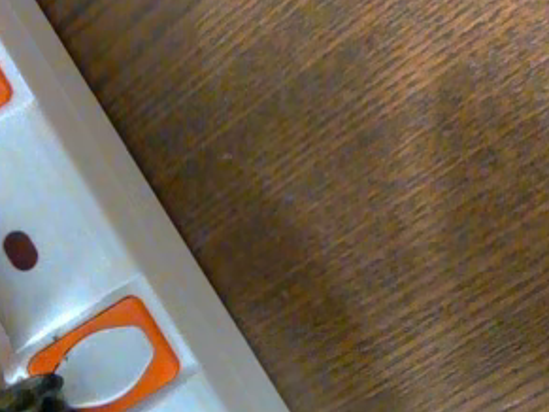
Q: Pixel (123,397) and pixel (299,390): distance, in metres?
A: 0.033m
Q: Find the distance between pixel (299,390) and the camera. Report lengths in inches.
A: 4.8in
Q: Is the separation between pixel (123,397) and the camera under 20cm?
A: yes
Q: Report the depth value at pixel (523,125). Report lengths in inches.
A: 3.9in
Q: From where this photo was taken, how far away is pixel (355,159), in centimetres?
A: 11.1cm
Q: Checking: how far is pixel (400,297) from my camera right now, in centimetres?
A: 11.1cm
